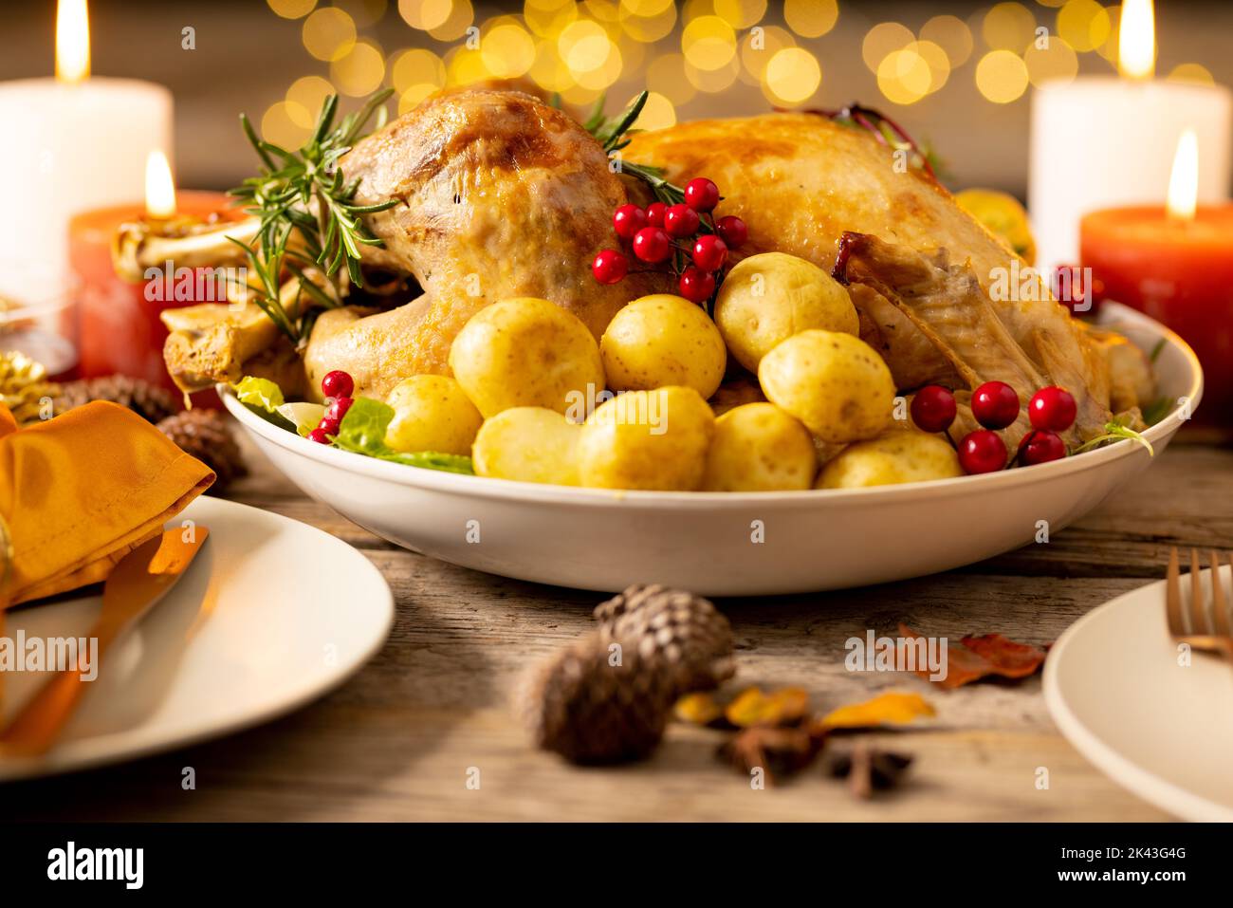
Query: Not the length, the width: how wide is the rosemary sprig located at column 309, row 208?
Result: 6.3 cm
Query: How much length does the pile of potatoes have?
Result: 18.2 cm
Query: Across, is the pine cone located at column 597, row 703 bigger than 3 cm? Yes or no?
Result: yes
